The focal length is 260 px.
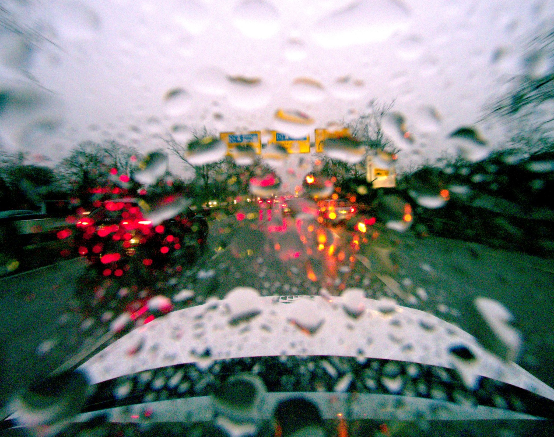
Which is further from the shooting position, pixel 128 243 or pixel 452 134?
pixel 452 134

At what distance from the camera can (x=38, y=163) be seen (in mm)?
36499

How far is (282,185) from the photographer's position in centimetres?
2163

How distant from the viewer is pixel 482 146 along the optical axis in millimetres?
27589

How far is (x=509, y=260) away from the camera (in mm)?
6005

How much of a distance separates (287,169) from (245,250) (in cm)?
743

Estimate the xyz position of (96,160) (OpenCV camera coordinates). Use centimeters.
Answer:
(-3100, -990, 4588)

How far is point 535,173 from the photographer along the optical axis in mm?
12951

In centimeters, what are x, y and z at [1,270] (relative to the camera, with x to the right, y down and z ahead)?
(-600, 109, 612)

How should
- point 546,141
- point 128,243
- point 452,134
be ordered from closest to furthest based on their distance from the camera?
1. point 128,243
2. point 452,134
3. point 546,141

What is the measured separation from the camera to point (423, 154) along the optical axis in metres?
19.6

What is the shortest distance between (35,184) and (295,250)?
3903cm

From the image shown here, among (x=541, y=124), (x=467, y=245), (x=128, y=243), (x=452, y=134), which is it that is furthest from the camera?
(x=452, y=134)

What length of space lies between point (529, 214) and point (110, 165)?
2067 inches

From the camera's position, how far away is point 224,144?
21.2m

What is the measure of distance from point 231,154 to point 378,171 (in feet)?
40.0

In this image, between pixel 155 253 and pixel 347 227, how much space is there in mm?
10329

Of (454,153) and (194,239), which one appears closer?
(194,239)

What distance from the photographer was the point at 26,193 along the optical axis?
3831 centimetres

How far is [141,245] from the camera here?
570cm

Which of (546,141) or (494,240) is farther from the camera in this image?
(546,141)

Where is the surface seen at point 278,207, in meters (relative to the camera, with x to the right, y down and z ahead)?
(0.12, -0.96, 21.89)

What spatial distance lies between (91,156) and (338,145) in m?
43.8
